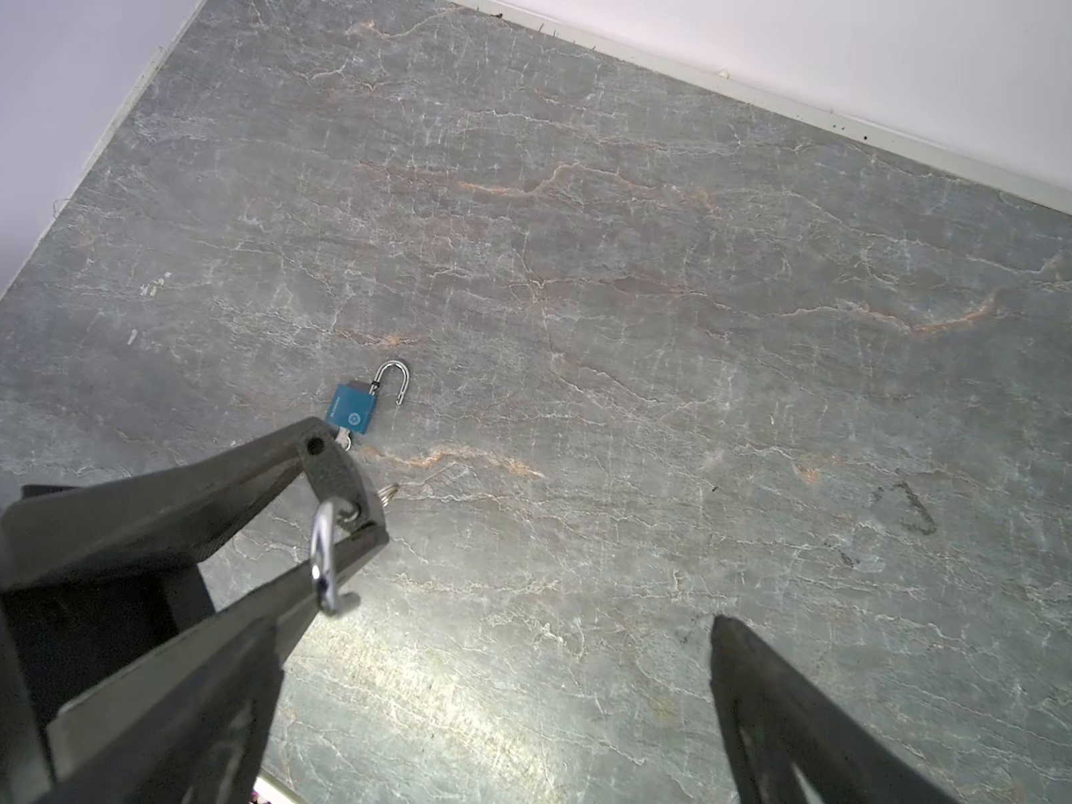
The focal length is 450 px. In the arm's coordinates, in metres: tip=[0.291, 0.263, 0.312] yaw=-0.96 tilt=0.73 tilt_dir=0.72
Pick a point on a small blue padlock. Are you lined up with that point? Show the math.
Small blue padlock: at (350, 411)
Where the gripper would land if lowered vertically: (522, 546)
Gap right in the picture ≈ -0.153 m
Gap up in the picture ≈ 0.109 m
Picture right, in the arm's axes = (cos(yaw), sin(yaw)) = (cos(-0.96), sin(-0.96)) = (0.574, -0.819)
Picture up, in the arm's axes = (-sin(yaw), cos(yaw)) = (0.819, 0.574)
Move = gap right × picture right + gap up × picture up = -0.153 × (0.574, -0.819) + 0.109 × (0.819, 0.574) = (0.001, 0.188) m
Goal = tip + move = (0.291, 0.263) + (0.001, 0.188) = (0.292, 0.451) m
Length of the move = √(0.001² + 0.188²) = 0.188 m
Lined up (within 0.02 m)? 0.188 ≥ 0.02, so no
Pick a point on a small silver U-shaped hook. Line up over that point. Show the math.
Small silver U-shaped hook: at (394, 364)
Where the gripper would land if lowered vertically: (522, 546)
Gap right in the picture ≈ -0.116 m
Gap up in the picture ≈ 0.152 m
Picture right, in the arm's axes = (cos(yaw), sin(yaw)) = (cos(-0.96), sin(-0.96)) = (0.574, -0.819)
Picture up, in the arm's axes = (-sin(yaw), cos(yaw)) = (0.819, 0.574)
Move = gap right × picture right + gap up × picture up = -0.116 × (0.574, -0.819) + 0.152 × (0.819, 0.574) = (0.058, 0.182) m
Goal = tip + move = (0.291, 0.263) + (0.058, 0.182) = (0.349, 0.445) m
Length of the move = √(0.058² + 0.182²) = 0.191 m
Lined up already (within 0.02 m)? 0.191 ≥ 0.02, so no
